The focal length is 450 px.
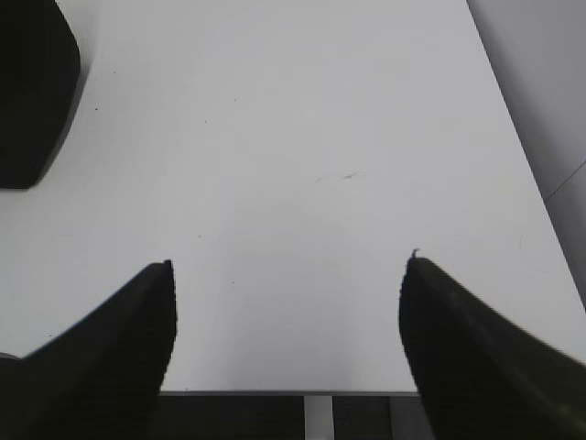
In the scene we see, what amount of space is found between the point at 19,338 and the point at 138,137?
7.39 inches

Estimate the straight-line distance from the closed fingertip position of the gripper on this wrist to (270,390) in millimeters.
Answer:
215

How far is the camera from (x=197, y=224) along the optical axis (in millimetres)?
369

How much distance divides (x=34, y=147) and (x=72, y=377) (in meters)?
0.350

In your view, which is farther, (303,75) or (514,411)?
(303,75)

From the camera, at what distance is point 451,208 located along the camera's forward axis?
399 millimetres

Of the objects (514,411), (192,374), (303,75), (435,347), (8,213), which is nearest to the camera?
(514,411)

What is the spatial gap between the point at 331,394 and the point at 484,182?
0.236m

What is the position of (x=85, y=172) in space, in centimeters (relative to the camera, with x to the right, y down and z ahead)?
(-17.8, -2.6, 38.5)

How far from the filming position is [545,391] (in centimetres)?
6.4

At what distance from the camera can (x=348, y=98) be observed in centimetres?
45.7

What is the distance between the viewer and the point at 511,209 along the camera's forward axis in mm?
404

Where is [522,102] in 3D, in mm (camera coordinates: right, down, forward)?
(254, -113, 505)

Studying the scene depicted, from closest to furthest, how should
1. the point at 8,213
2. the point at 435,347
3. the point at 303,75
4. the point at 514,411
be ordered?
the point at 514,411 → the point at 435,347 → the point at 8,213 → the point at 303,75

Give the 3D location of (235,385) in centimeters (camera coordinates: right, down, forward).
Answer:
(-4.0, 12.4, 30.8)

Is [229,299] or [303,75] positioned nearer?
[229,299]

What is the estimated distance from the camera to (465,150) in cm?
43.5

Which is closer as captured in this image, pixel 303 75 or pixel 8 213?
pixel 8 213

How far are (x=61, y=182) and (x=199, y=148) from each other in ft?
0.382

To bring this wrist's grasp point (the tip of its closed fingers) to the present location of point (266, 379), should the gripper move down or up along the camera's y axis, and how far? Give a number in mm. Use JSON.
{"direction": "down", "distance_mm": 96}

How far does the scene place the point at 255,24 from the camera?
502mm

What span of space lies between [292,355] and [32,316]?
185 mm

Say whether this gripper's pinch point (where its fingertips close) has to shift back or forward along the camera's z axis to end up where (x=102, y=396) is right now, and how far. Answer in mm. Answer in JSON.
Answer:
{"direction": "back", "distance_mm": 45}

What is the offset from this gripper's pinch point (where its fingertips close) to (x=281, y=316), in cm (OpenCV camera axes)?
(-0.9, 5.9, 21.4)

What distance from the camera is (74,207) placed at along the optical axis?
36.6 centimetres

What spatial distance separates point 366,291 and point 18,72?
311mm

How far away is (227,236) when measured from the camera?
36.5cm
